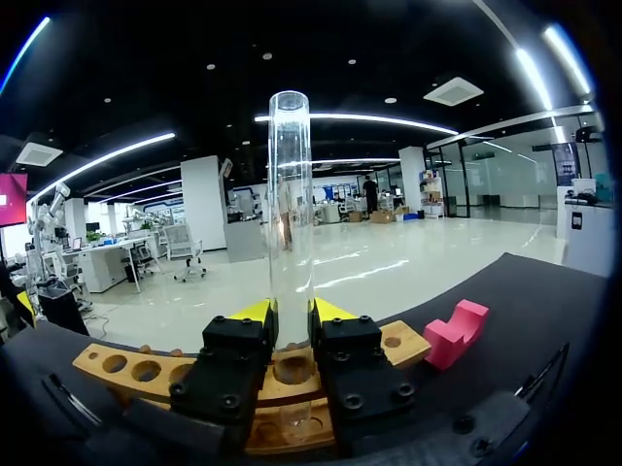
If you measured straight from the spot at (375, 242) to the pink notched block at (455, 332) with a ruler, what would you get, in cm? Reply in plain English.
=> The estimated distance from the pink notched block at (455, 332) to the spot at (375, 242) is 391.8 cm.
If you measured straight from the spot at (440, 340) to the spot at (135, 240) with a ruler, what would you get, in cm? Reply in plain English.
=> The estimated distance from the spot at (135, 240) to the spot at (440, 340) is 385.7 cm.
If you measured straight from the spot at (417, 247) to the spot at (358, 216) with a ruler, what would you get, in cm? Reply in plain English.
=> The estimated distance from the spot at (358, 216) to the spot at (417, 247) is 282.4 cm.
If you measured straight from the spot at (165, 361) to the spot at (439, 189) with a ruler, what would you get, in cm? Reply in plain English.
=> The estimated distance from the spot at (439, 189) to the spot at (165, 361) is 651.5 cm.
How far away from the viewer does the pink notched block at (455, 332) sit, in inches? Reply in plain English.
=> Relative to the camera, the pink notched block at (455, 332) sits at a depth of 5.1 in.
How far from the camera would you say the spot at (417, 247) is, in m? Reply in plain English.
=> The z-distance from the camera to the spot at (417, 247) is 3.068 m.
